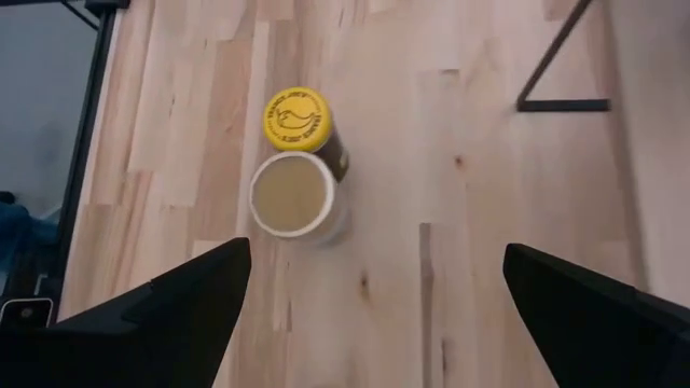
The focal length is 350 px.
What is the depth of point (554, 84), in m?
0.333
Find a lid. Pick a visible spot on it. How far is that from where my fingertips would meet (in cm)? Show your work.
Where the fingertips would meet: pixel (380, 257), depth ≈ 10.9 cm
Lid: pixel (298, 125), depth ≈ 24.0 cm
Ahead = object depth − fingertip depth = 24.0 − 10.9 = 13.1 cm
Right of the fingertips ≈ -4.3 cm
Down from the fingertips ≈ -6.8 cm
Straight-line distance = √(ahead² + right² + down²) = √(13.1² + (-4.3)² + (-6.8)²) = 15.4 cm
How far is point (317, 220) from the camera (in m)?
0.221
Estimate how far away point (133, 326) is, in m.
0.057
